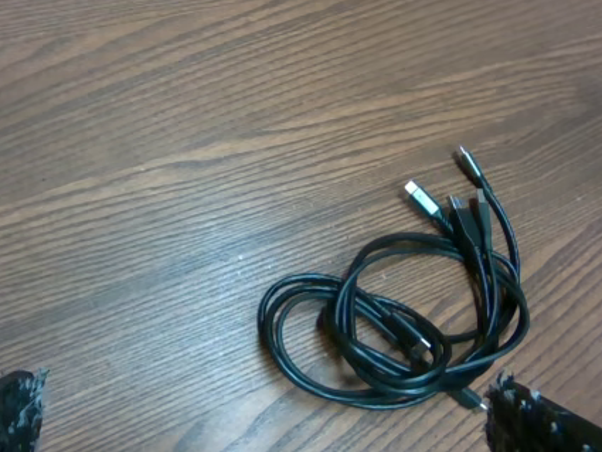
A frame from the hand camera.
**Give the depth of the surface at (589, 143) relative to the camera.
(1) 42.2 cm
(2) 90.3 cm
(3) 412.8 cm
(4) 193.1 cm**
1

**I want to know how far the surface at (58, 247) is from the camera.
(1) 26.6 cm
(2) 13.9 cm**
1

**So how far is the surface at (476, 136) from the surface at (58, 247)?
(1) 18.4 cm
(2) 57.8 cm
(3) 102.5 cm
(4) 32.6 cm**
4

**Which is the more faraway one, the surface at (50, 274) or the surface at (434, 172)?
(1) the surface at (434, 172)
(2) the surface at (50, 274)**
1

**The surface at (476, 136) is it farther from camera than the surface at (395, 260)?
(1) No
(2) Yes**
2

